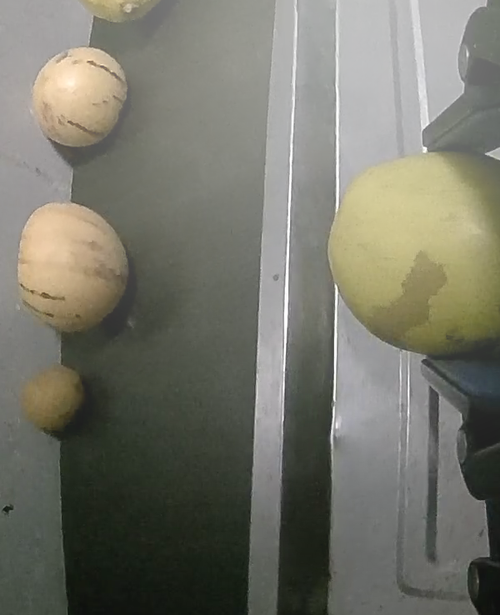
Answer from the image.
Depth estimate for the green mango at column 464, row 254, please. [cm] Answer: 12.2 centimeters.
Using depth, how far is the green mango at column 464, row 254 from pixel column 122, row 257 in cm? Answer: 17.2 centimeters.
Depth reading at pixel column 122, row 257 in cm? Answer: 26.2 centimeters.
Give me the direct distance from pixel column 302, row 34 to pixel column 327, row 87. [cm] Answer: 2.2 centimeters.
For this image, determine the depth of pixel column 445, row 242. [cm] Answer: 12.3 centimeters.
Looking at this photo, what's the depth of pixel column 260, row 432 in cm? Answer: 19.1 centimeters.
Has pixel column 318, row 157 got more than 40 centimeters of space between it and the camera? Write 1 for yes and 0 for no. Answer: 0
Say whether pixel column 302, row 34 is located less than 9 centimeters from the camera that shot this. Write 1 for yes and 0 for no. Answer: 0
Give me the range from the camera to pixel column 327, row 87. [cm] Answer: 21.9 centimeters.
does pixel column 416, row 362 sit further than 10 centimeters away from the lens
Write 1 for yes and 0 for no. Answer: 1
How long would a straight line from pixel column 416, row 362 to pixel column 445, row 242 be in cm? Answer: 7.6 centimeters.
